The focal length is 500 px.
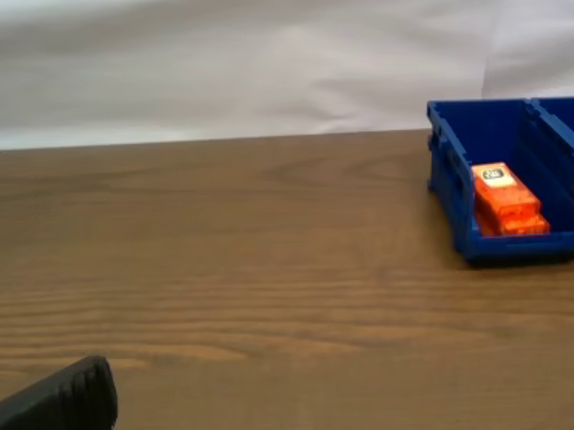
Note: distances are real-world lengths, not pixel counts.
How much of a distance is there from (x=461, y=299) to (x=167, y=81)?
42.1cm

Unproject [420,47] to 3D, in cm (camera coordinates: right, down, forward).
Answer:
(15.3, -19.2, 55.6)

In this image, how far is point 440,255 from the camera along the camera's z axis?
0.397 metres

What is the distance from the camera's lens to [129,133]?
0.638 meters

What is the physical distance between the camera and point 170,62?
58.7cm

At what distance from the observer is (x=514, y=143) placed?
47.2cm

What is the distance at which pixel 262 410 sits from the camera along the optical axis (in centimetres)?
29.2

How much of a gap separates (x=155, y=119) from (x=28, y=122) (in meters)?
0.152

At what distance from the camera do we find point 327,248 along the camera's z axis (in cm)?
42.0

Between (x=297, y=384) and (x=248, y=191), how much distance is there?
0.248m

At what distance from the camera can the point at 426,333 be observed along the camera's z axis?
1.073ft

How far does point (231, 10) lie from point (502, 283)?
0.401 meters

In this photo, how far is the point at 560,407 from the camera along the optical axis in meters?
0.268

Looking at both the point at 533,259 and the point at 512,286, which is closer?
the point at 512,286

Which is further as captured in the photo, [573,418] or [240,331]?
[240,331]

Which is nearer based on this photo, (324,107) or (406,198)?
(406,198)

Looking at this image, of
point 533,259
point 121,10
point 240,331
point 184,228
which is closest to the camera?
point 240,331

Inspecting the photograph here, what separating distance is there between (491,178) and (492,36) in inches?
9.26

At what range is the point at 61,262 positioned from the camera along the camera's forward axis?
43.8 centimetres

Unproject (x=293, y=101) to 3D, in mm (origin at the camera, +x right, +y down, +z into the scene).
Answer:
(9, -136, 602)

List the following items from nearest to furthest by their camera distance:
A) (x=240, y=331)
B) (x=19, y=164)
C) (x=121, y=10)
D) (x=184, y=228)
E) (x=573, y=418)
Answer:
(x=573, y=418), (x=240, y=331), (x=184, y=228), (x=121, y=10), (x=19, y=164)

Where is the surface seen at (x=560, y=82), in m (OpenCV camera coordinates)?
(0.332, -0.161, 0.570)
